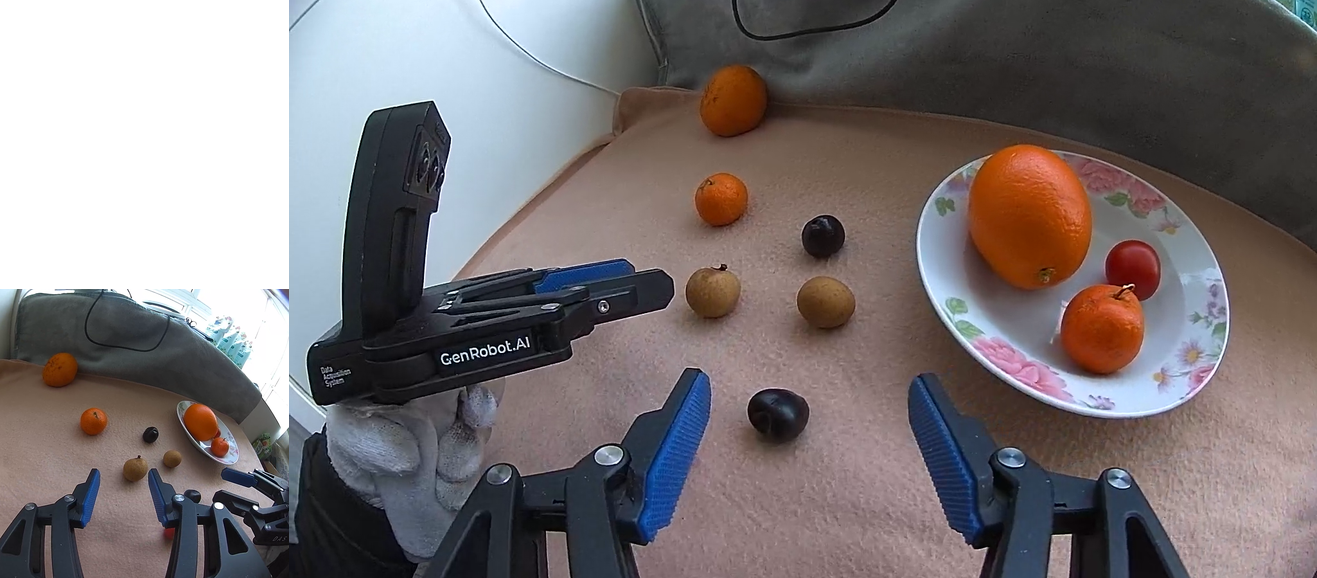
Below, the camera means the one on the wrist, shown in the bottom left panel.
closest to cam between the brown longan seen at (134, 468) and the small mandarin seen at (93, 420)?
A. the brown longan B. the small mandarin
A.
The small mandarin seen at (93, 420) — how wide is it in reality?
A. 13 cm B. 4 cm C. 9 cm D. 6 cm
B.
